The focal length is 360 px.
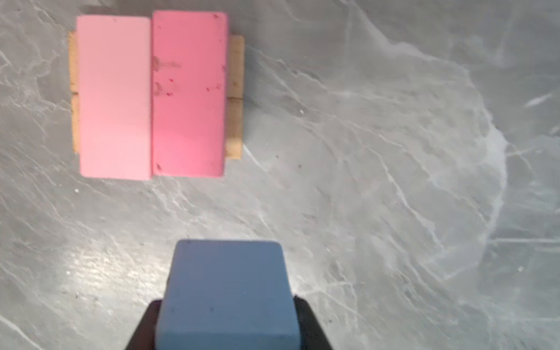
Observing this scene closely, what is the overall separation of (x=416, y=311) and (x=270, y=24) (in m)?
0.151

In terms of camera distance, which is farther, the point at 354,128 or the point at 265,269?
the point at 354,128

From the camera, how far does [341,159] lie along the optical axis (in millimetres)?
179

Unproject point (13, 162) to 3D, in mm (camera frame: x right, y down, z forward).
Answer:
(-131, -5, 164)

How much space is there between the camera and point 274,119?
0.170 meters

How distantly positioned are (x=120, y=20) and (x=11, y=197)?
4.29 inches

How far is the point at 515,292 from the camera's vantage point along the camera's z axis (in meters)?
0.207

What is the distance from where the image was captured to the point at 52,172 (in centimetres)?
16.7

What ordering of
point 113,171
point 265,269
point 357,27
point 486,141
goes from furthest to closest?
1. point 486,141
2. point 357,27
3. point 113,171
4. point 265,269

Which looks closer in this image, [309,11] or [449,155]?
[309,11]

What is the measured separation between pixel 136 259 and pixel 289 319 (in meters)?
0.126

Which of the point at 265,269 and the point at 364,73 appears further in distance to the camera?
the point at 364,73

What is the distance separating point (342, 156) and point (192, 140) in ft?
0.243

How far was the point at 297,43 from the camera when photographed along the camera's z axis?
0.527 feet

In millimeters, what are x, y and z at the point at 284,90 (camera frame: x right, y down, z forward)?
(2, -37, 166)

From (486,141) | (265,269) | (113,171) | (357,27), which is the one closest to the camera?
(265,269)

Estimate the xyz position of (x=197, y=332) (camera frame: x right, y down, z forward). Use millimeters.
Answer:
(-17, 29, 78)

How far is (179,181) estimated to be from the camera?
0.573ft

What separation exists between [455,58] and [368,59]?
0.125ft

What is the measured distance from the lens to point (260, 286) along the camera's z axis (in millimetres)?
91

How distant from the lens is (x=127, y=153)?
0.453 ft

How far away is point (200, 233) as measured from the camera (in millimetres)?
184

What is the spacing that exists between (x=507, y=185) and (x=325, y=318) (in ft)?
0.346
